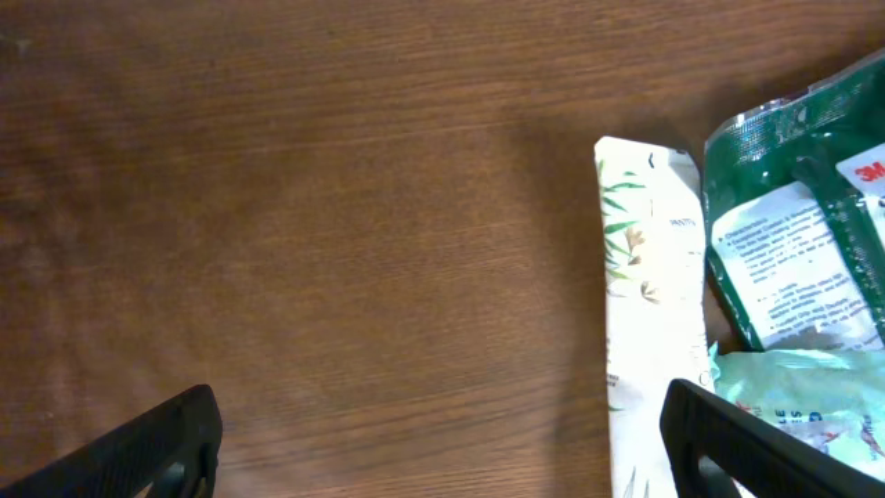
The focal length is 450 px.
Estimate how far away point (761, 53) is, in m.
0.241
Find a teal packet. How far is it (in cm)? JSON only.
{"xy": [812, 392], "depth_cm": 20.0}
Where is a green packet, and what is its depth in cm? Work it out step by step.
Pixel: (794, 173)
Edge pixels: (793, 96), (793, 347)
Apparent size = 347 - 96 = 251 px
Actual size ≈ 12.5 cm
Distance from the camera = focal length * actual size / apparent size = 450 * 12.5 / 251 = 22.4 cm
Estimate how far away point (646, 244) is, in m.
0.190
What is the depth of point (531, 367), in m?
0.235
